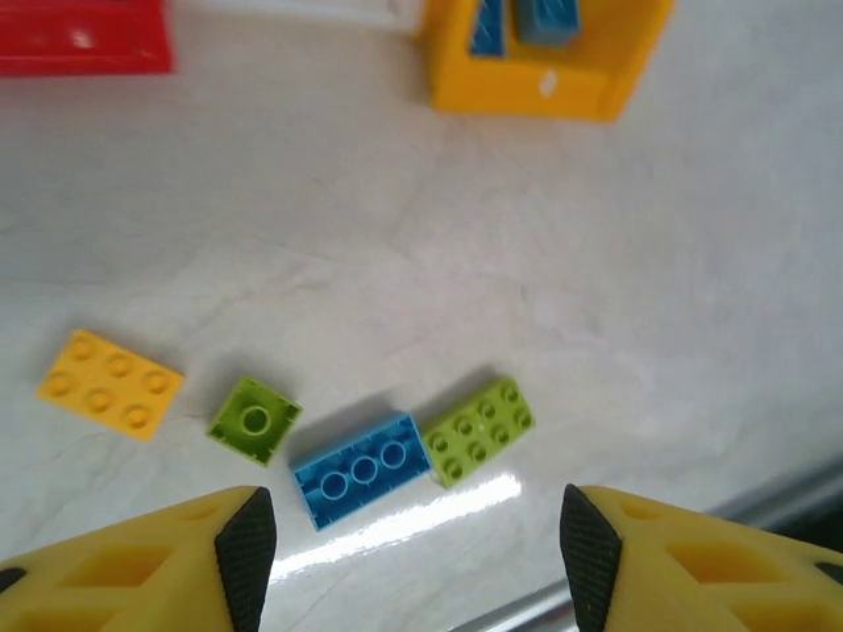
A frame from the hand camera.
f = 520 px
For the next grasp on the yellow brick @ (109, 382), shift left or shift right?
left

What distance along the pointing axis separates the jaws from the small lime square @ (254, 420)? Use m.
0.125 metres

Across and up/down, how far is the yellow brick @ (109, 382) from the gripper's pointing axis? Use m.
left by 0.129 metres, down by 0.048 metres

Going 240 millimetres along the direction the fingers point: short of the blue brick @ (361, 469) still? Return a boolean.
false

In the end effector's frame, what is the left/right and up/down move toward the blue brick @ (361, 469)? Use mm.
left by 26 millimetres, down by 107 millimetres

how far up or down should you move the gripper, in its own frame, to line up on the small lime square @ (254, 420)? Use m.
down by 0.075 metres

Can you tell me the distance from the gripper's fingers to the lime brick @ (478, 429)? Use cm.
18.7 centimetres

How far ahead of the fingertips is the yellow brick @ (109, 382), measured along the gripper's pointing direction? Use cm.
11.6 centimetres

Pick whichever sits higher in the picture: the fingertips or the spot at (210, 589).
the fingertips

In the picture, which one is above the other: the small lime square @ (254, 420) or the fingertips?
the small lime square @ (254, 420)

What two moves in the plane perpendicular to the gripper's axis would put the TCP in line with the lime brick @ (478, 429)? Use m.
right by 0.034 metres, down by 0.102 metres

